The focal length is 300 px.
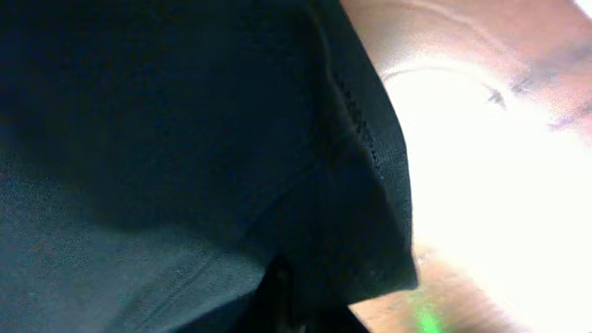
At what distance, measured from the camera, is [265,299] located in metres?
0.06

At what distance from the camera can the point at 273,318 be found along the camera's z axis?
2.27 inches

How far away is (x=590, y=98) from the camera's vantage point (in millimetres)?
81

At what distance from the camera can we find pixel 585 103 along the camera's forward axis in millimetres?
82
